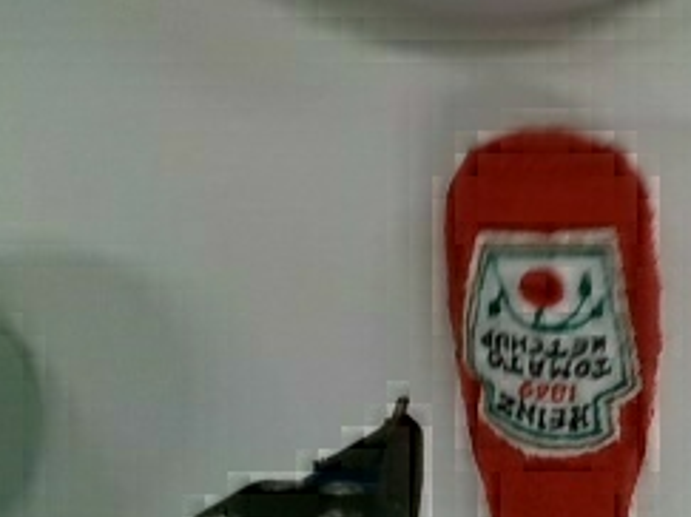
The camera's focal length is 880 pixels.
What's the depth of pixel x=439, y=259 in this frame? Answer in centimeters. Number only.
32.0
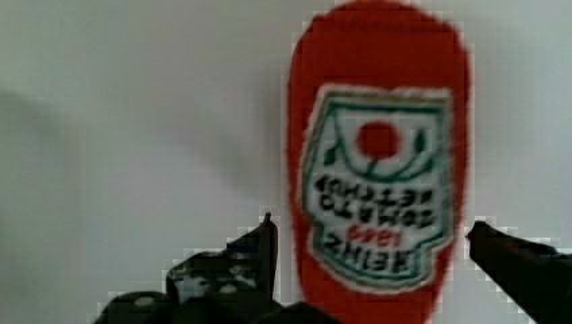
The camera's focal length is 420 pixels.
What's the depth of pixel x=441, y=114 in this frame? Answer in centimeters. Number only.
14.4
